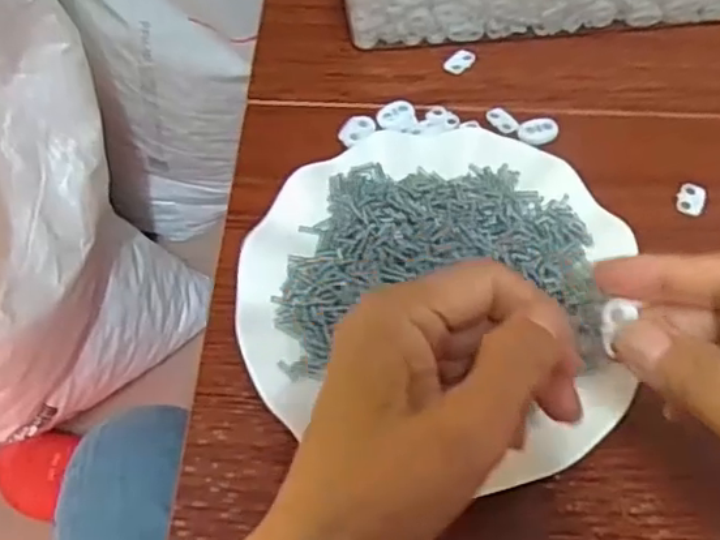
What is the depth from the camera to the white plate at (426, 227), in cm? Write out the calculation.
Opposite edges: (240, 247), (638, 247)
Physical size parallel to the image plane ≈ 19.1 cm
Size in pixels = 638 - 240 = 398 px
Focal length ≈ 750 px
Depth = focal length · physical size / size in pixels = 750 · 19.1 / 398 = 36.0 cm
